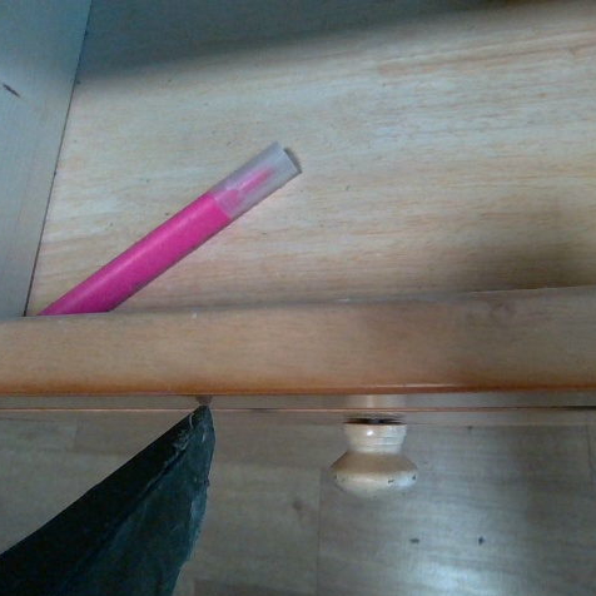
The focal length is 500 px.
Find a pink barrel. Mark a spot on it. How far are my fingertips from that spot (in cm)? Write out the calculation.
Where the fingertips would meet: at (406, 419), depth ≈ 10.0 cm
Pink barrel: at (129, 266), depth ≈ 20.6 cm
Forward = object depth − fingertip depth = 20.6 − 10.0 = 10.6 cm
Right of the fingertips ≈ -10.7 cm
Down from the fingertips ≈ -4.0 cm
Straight-line distance = √(forward² + right² + down²) = √(10.6² + (-10.7)² + (-4.0)²) = 15.6 cm
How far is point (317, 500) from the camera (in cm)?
46.3
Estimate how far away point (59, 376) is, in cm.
10.0
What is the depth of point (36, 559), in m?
0.06
